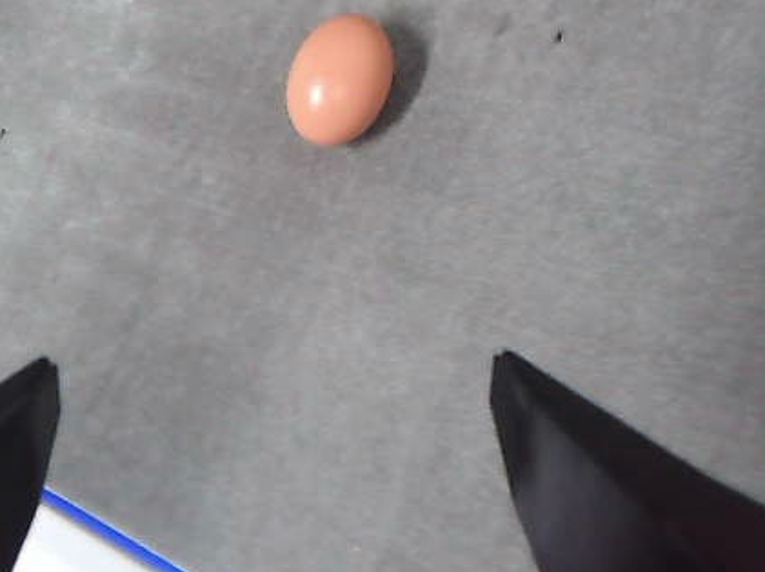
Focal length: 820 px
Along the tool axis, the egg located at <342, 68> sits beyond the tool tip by 22.5 cm.
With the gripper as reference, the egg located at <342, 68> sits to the right.
